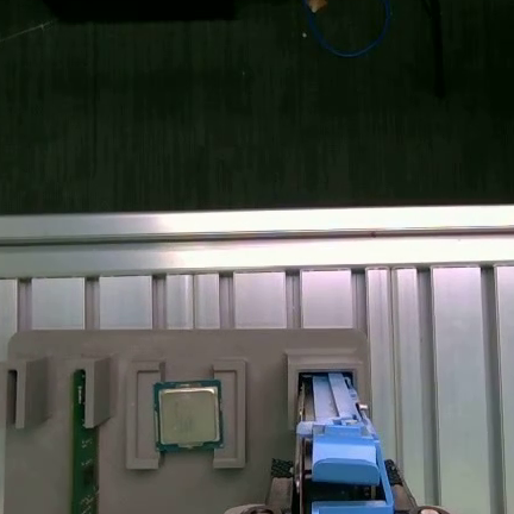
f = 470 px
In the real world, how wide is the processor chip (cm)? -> 3.8 cm
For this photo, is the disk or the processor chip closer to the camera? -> the disk
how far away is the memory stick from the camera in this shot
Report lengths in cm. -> 24.5 cm
